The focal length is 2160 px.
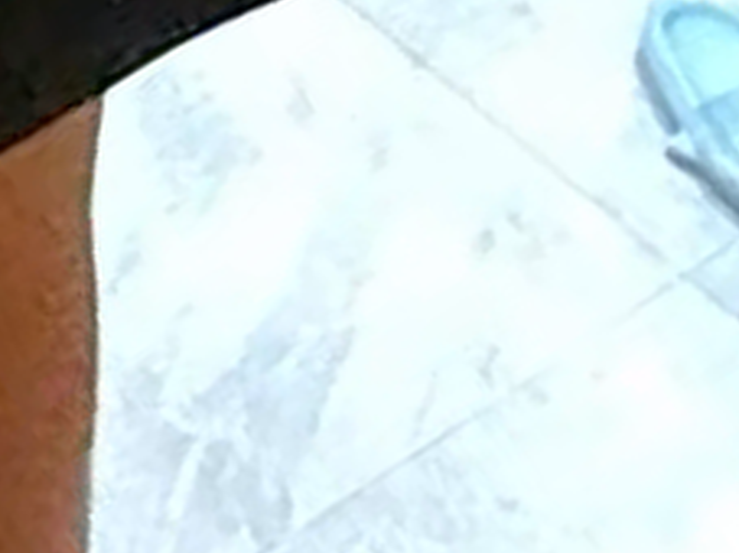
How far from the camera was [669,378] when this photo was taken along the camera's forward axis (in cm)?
150.3

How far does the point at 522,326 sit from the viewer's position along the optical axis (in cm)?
154.2

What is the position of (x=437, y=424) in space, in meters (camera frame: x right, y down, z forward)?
(0.048, 0.103, 1.503)

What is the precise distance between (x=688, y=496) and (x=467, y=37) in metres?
0.49

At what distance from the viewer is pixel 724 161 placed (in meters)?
1.58

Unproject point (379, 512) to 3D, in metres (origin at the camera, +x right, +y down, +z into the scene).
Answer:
(0.007, 0.158, 1.445)

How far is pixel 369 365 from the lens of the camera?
1.55 metres

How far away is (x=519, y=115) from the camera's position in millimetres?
1681

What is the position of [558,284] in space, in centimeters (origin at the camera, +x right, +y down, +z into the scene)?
(13.6, 0.6, 156.2)

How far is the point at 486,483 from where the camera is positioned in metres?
1.46

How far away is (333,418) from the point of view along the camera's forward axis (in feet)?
4.99

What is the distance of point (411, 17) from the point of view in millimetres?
1796

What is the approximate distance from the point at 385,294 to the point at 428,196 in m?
0.10

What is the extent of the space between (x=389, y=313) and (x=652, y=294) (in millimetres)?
190

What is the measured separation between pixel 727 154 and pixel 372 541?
401mm

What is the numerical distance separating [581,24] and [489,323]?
322 millimetres

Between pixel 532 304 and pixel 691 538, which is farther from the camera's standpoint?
pixel 532 304

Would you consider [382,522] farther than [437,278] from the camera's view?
No

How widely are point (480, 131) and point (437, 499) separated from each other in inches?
13.88

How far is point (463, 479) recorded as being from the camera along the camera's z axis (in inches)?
57.43

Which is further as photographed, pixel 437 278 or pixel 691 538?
pixel 437 278
